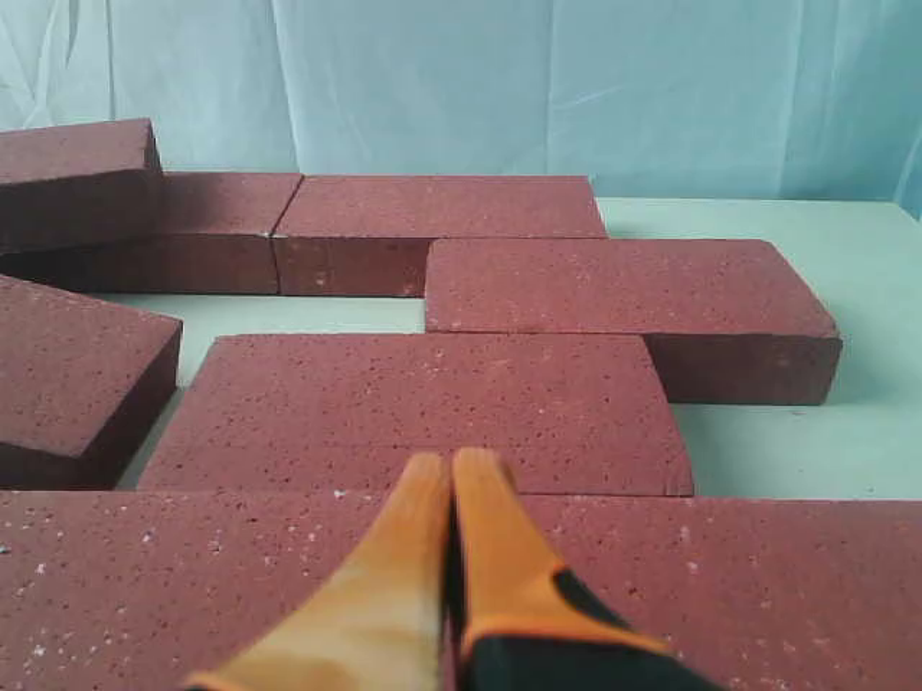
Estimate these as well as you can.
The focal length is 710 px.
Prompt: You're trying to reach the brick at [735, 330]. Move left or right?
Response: right

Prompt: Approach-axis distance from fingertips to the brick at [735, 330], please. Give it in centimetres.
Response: approx. 26.8 cm

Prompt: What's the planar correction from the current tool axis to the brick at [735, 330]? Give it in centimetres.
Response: right 15.9 cm and down 7.6 cm

